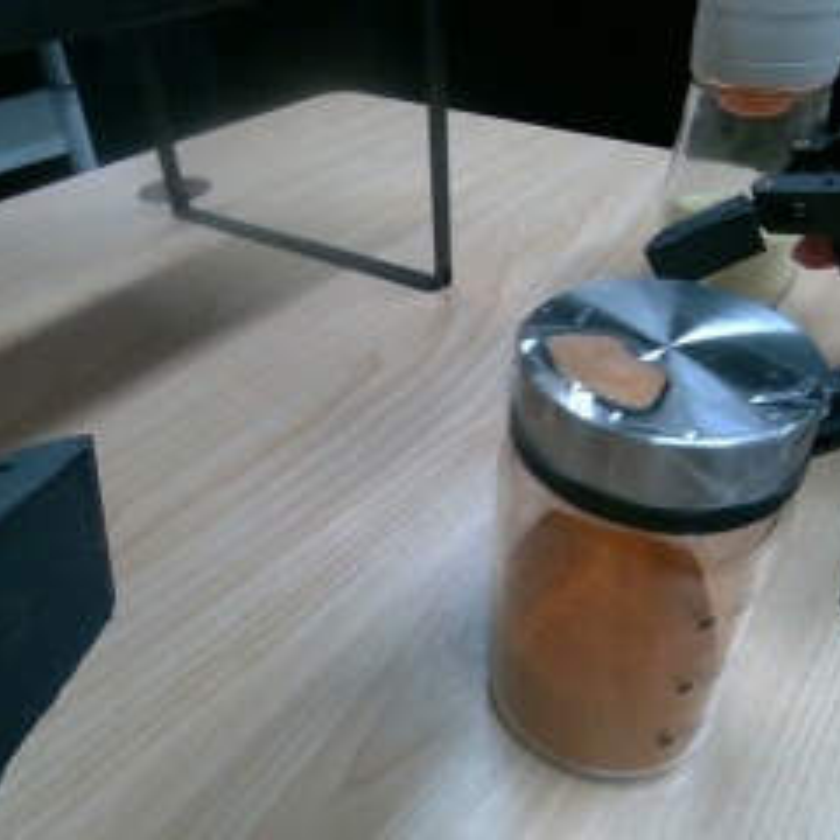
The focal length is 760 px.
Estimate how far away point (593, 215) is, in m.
0.474
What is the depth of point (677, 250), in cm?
26.9
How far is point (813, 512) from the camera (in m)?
0.257
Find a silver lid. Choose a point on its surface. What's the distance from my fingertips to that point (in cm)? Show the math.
Where the fingertips would meet: at (463, 471), depth ≈ 11.4 cm
Silver lid: at (670, 393), depth ≈ 12.9 cm
Ahead = object depth − fingertip depth = 12.9 − 11.4 = 1.5 cm
Right of the fingertips ≈ 3.7 cm
Down from the fingertips ≈ -1.2 cm
Total distance = √(ahead² + right² + down²) = √(1.5² + 3.7² + (-1.2)²) = 4.2 cm
